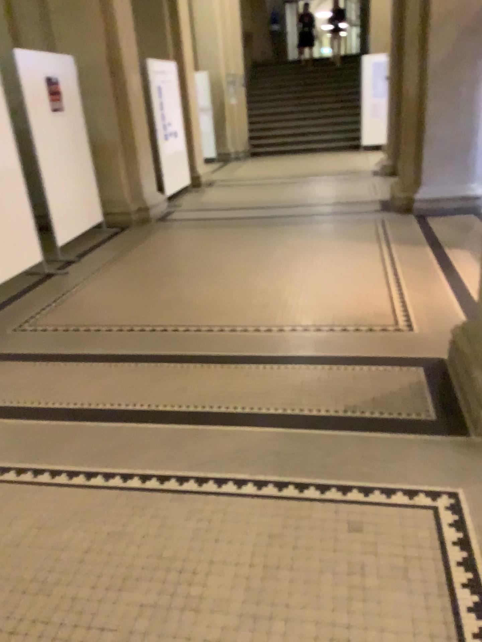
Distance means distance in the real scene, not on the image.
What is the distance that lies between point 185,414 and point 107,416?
0.39 metres

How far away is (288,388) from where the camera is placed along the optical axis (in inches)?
107

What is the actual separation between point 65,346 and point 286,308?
1.52 m

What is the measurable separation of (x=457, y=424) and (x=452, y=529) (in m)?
0.64

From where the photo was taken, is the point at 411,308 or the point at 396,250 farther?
the point at 396,250

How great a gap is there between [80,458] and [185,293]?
2.05 m

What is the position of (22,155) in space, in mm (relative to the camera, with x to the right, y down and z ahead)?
(-1874, -1368, 4520)

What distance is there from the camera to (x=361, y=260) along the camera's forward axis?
4.54m

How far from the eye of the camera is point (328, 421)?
241 cm

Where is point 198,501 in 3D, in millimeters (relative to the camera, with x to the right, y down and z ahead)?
(-159, 717, 2002)

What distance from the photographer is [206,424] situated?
8.16 feet

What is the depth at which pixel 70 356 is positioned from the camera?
3283mm

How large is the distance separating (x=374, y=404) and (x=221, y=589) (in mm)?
1207

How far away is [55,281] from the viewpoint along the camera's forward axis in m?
4.71

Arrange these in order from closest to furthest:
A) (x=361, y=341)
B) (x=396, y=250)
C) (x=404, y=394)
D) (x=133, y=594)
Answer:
(x=133, y=594)
(x=404, y=394)
(x=361, y=341)
(x=396, y=250)

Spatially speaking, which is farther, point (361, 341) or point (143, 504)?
point (361, 341)

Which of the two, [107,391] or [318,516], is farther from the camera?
[107,391]

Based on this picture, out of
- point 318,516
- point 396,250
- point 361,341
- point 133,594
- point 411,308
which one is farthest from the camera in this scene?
point 396,250

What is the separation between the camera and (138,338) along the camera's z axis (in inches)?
135

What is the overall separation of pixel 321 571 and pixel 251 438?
766 mm

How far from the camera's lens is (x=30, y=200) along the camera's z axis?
15.2ft

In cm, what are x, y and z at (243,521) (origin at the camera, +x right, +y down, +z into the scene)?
(1, 75, 189)

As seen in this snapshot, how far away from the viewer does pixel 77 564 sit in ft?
5.80
